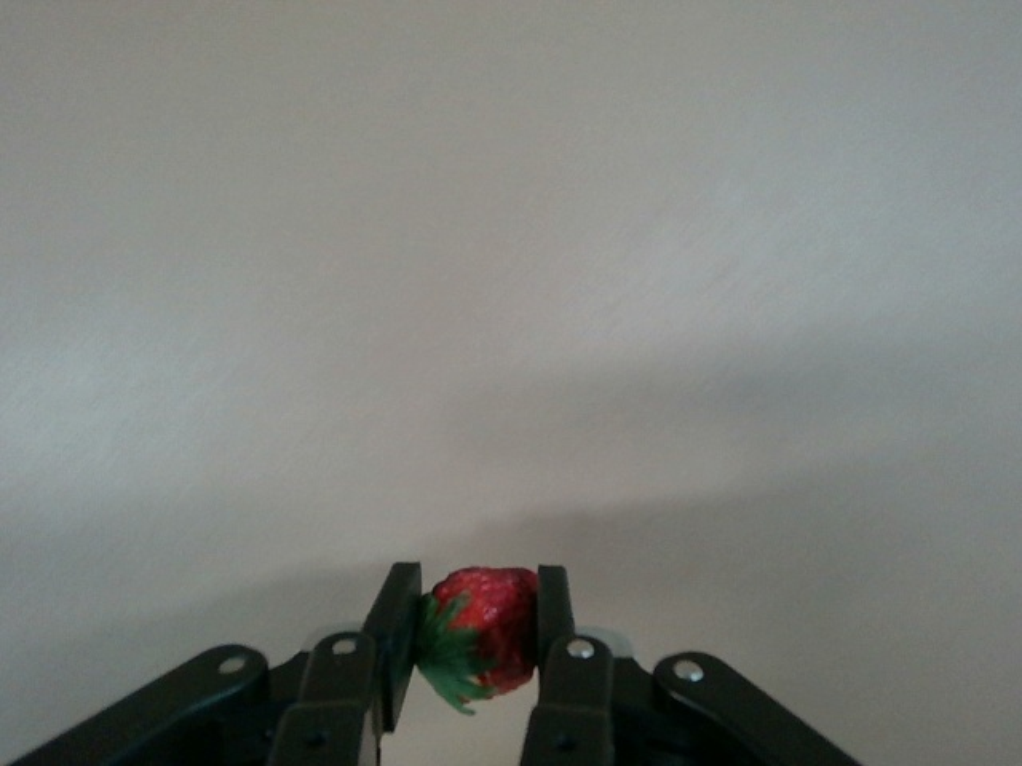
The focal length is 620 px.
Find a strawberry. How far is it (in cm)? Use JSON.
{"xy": [486, 613], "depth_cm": 13.7}
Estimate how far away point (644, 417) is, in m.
0.241
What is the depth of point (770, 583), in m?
0.247
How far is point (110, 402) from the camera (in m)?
0.218
